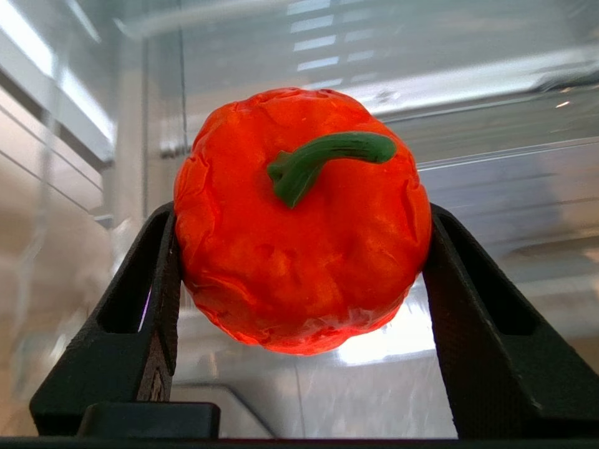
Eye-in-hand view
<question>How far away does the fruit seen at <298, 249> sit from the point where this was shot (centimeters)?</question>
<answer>The fruit seen at <298, 249> sits about 9.4 cm away.</answer>
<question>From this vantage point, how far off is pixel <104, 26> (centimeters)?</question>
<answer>I'd say 30.0 cm.</answer>
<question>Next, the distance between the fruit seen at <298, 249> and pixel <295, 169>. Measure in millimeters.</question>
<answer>Around 19 mm, point to point.</answer>
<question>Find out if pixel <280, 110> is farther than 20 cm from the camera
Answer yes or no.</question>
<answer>no</answer>
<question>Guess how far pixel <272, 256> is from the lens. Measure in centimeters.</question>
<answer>Its depth is about 9.2 cm.</answer>
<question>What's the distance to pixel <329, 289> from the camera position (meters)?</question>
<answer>Roughly 0.092 m.</answer>
